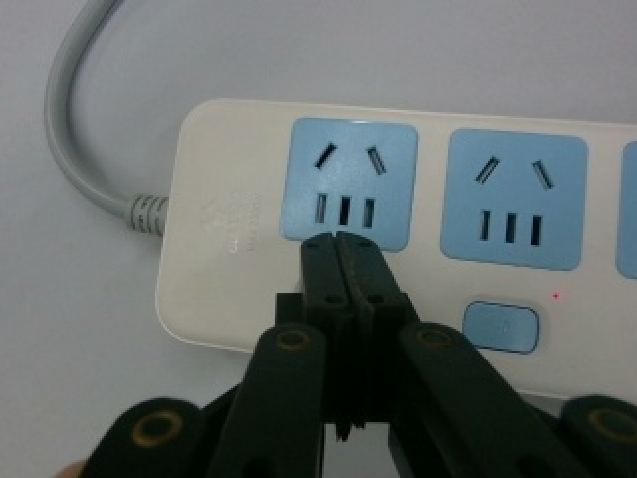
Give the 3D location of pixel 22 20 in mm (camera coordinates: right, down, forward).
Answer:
(-118, -87, 166)

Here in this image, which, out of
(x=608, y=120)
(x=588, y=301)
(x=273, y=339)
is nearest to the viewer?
(x=273, y=339)

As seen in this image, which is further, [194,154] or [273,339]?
[194,154]

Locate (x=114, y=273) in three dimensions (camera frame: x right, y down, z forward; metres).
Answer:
(-0.073, 0.012, 0.151)

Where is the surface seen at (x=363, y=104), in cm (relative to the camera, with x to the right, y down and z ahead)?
(1.5, -4.7, 15.2)

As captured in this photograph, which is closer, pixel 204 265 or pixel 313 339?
pixel 313 339

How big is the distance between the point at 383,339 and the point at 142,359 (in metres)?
0.104

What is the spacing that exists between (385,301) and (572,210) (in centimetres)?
6.5

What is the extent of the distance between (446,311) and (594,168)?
5.2cm

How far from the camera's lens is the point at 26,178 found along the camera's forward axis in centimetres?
15.8

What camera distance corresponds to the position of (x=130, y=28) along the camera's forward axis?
16.2 cm

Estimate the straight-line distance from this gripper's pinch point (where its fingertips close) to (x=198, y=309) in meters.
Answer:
0.040

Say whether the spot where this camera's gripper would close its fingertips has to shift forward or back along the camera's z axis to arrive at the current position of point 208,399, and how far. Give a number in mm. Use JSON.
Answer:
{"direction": "forward", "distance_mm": 30}

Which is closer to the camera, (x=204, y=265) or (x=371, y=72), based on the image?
(x=204, y=265)

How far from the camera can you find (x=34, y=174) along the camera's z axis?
6.23 inches

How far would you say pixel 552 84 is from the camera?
14.7 centimetres

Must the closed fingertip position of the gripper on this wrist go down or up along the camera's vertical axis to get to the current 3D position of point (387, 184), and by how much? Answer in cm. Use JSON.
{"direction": "up", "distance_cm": 2.2}

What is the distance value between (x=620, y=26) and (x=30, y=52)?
0.215 meters

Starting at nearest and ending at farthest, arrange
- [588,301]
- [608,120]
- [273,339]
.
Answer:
[273,339] < [588,301] < [608,120]

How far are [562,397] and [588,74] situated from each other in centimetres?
10.6

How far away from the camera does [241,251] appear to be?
11.8 centimetres

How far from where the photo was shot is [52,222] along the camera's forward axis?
0.510 feet

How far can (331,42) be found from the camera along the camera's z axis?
155 mm

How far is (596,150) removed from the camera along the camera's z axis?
0.367 feet

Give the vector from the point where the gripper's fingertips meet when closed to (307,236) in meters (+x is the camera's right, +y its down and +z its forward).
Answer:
(-0.008, -0.008, 0.003)

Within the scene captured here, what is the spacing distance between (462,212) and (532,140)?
26 mm

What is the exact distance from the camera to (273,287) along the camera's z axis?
4.56 inches
